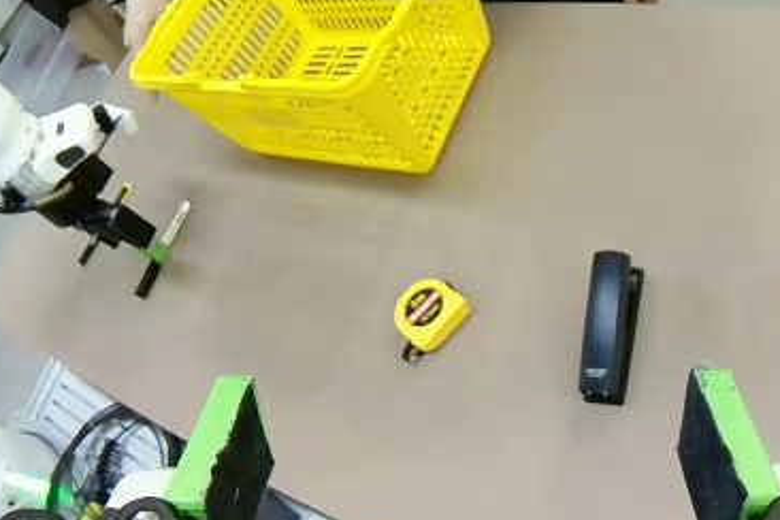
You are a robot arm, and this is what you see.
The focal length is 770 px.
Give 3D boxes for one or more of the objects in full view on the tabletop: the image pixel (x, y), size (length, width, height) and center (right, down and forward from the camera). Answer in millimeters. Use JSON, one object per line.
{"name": "black stapler", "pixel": [616, 286], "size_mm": [112, 36, 53], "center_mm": [174, 60, 591]}
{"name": "yellow tape measure", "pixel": [429, 312], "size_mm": [72, 57, 25], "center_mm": [33, 56, 697]}

